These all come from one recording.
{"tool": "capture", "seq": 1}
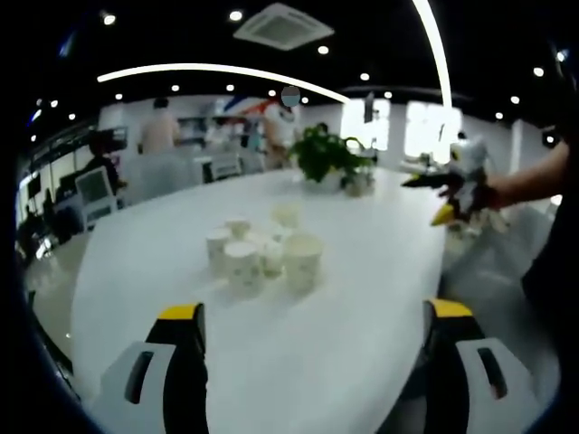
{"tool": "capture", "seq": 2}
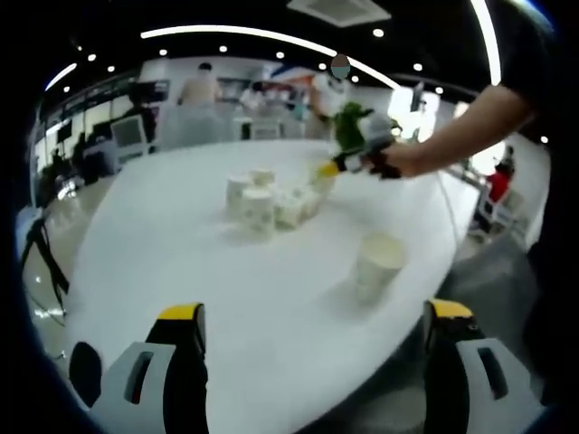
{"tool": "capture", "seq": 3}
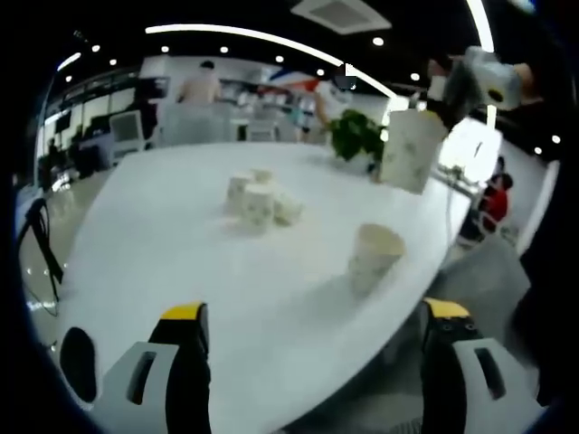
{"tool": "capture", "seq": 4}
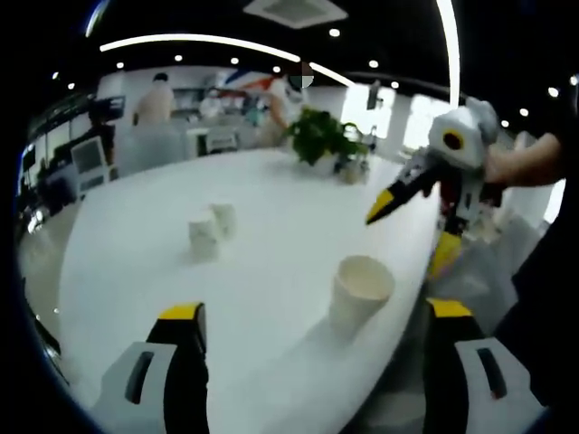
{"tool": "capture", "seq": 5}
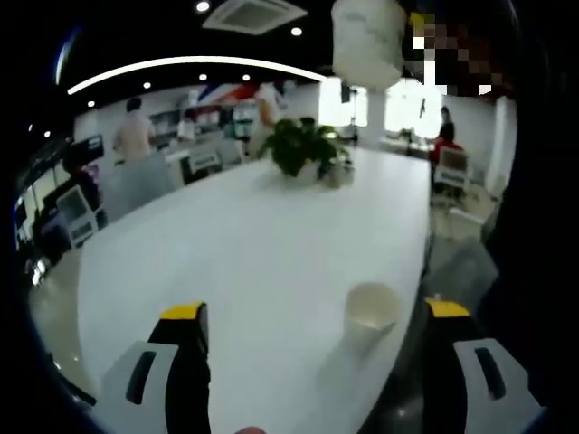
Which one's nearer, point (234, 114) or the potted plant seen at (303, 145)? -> The potted plant seen at (303, 145)
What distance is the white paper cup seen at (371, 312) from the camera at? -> 222 millimeters
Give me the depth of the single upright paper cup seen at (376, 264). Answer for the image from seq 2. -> 201 millimeters
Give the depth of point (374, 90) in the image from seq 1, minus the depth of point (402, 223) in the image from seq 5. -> 3416 millimeters
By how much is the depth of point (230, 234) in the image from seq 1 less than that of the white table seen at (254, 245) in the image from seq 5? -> 160 millimeters
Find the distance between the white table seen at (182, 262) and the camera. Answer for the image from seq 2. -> 257 millimeters
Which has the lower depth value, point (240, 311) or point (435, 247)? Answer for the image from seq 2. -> Point (240, 311)
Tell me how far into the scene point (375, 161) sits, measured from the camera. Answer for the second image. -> 382 millimeters
